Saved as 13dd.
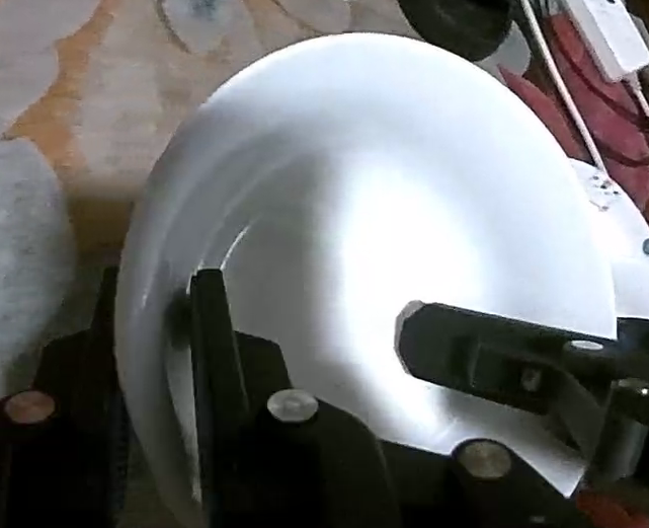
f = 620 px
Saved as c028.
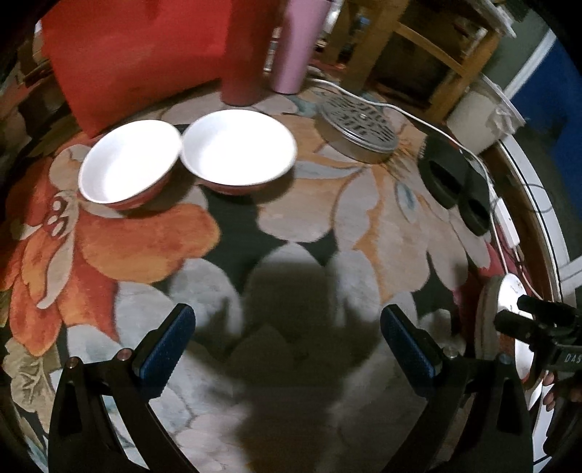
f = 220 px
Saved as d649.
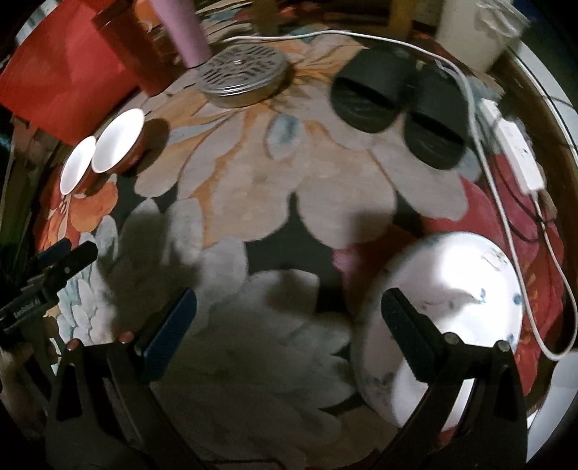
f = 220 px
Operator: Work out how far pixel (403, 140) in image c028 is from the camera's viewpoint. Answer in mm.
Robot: 367
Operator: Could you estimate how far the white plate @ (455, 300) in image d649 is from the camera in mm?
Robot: 159
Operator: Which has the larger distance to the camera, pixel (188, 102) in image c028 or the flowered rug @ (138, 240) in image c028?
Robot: pixel (188, 102) in image c028
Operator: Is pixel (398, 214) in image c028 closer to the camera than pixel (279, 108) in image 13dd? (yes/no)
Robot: no
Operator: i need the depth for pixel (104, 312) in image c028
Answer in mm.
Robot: 143
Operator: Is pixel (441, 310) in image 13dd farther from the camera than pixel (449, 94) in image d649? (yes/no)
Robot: no
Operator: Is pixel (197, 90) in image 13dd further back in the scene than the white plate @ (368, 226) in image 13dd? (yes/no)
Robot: yes
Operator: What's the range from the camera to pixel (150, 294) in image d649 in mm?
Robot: 222
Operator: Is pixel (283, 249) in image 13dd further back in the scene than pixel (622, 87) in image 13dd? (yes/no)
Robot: no
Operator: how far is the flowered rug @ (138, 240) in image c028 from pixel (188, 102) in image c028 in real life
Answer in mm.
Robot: 232
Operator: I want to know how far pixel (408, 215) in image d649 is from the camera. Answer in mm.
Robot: 214
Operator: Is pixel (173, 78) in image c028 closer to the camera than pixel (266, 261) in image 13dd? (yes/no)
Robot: no
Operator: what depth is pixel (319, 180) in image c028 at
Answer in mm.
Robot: 261
